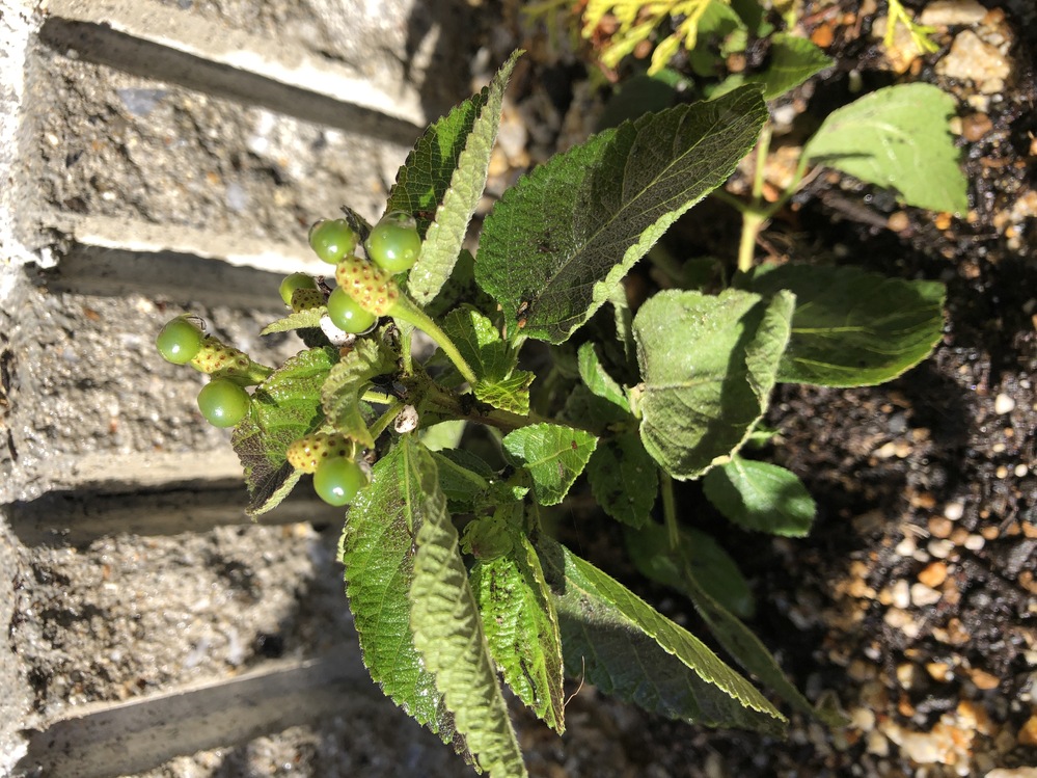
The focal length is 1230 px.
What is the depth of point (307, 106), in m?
0.258
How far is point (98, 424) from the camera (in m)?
0.222
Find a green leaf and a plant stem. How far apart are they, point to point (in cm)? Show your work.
Green leaf: at (455, 626), depth ≈ 15.9 cm
Plant stem: at (433, 332), depth ≈ 17.3 cm
Gap across the image ≈ 3.9 cm
Depth gap = 17.3 − 15.9 = 1.4 cm
Distance = √(gap across the image² + depth gap²) = √(3.9² + 1.4²) = 4.1 cm
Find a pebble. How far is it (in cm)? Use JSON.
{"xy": [975, 63], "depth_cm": 22.3}
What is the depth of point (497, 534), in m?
0.182
